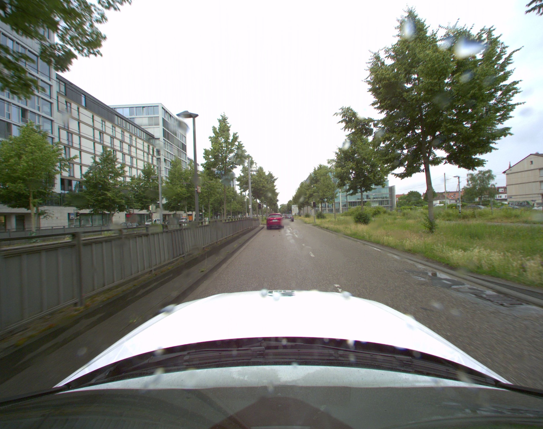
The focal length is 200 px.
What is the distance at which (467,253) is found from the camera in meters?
5.52

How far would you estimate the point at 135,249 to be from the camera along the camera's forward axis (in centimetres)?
359

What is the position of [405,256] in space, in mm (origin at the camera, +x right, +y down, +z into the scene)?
(4396, 1438, 6863)

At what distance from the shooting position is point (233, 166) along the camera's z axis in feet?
39.6

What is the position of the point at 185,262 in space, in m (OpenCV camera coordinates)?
(-2.23, 1.21, 5.05)

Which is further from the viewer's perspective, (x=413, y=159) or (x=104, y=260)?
(x=413, y=159)

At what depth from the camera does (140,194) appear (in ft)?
127

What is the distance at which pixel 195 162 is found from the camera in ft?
22.0

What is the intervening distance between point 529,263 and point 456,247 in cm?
217

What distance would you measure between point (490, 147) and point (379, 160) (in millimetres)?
4626

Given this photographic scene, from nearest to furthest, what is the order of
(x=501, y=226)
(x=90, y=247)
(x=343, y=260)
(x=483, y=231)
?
(x=90, y=247) < (x=343, y=260) < (x=483, y=231) < (x=501, y=226)

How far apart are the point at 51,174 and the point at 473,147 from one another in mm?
24337

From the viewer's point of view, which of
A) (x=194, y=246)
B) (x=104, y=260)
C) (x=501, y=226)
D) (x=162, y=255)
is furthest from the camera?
(x=501, y=226)

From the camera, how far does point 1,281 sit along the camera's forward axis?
1841mm

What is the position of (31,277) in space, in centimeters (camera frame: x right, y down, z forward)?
(-250, 65, 208)

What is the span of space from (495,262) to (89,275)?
8.11 meters

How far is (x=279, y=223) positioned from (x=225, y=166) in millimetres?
9515

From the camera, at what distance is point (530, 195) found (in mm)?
47006

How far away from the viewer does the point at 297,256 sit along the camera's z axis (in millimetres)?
7308

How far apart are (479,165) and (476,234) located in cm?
369

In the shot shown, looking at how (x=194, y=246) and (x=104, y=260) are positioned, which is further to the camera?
(x=194, y=246)

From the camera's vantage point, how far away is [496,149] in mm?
9917

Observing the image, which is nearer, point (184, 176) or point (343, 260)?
point (343, 260)
